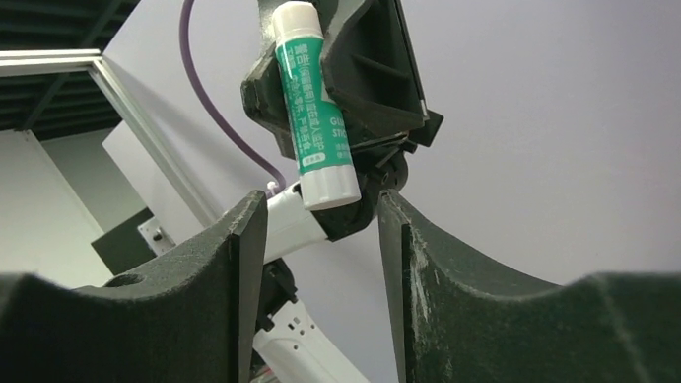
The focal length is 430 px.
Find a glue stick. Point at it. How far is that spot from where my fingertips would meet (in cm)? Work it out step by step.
Where the fingertips would meet: pixel (321, 227), depth ≈ 14.8 cm
Glue stick: pixel (314, 115), depth ≈ 14.9 cm
Ahead = object depth - fingertip depth = 14.9 - 14.8 = 0.1 cm
Right of the fingertips ≈ -0.2 cm
Down from the fingertips ≈ -3.9 cm
Total distance = √(ahead² + right² + down²) = √(0.1² + (-0.2)² + (-3.9)²) = 3.9 cm
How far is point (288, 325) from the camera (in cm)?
48.7
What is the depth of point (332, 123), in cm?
15.0
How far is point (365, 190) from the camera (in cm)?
31.7
